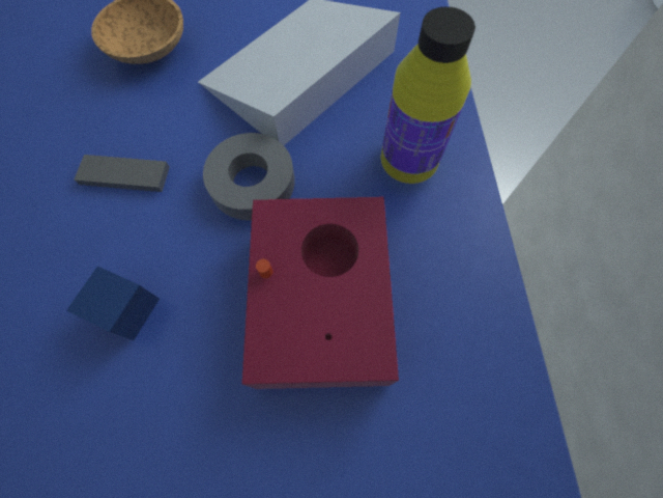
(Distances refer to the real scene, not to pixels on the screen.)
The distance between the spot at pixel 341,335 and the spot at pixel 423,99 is 6.1 inches.
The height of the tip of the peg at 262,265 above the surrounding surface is 0.5 inches.
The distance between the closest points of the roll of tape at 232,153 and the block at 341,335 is 0.3 inches.
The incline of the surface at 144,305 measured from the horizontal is 90°.
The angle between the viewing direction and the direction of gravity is 22°.
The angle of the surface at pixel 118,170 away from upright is 90°.
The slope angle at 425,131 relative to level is 90°.
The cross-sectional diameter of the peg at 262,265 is 0.3 inches.
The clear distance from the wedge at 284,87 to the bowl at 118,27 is 1.4 inches.
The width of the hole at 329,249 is 1.5 inches.
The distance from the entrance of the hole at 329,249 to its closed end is 1.0 inches.
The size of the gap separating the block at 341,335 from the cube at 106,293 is 3.0 inches.
